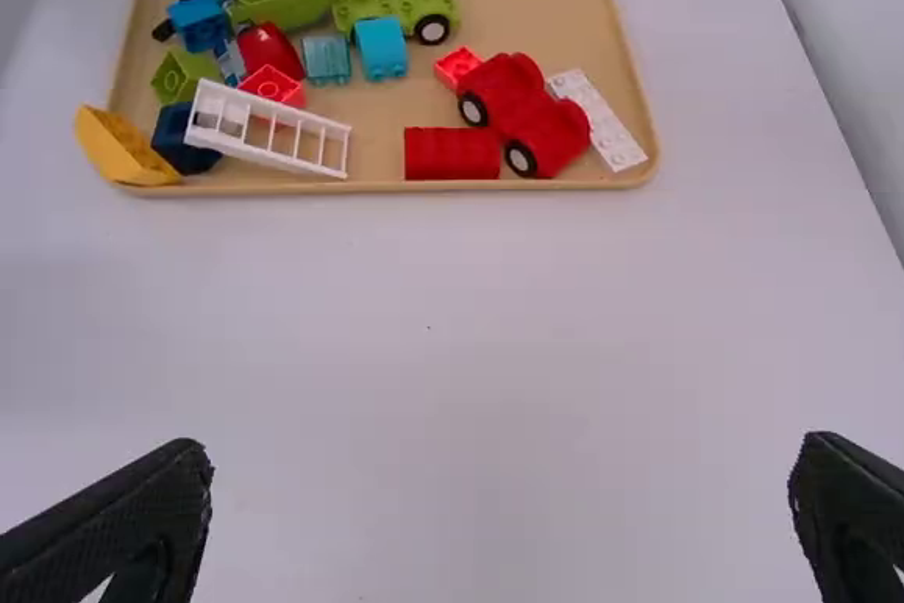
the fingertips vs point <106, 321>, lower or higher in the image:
Lower
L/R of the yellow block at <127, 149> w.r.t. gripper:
Left
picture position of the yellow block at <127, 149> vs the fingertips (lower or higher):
Higher
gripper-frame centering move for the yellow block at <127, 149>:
Left by 22 centimeters / down by 3 centimeters
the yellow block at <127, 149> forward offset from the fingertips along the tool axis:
27 centimeters
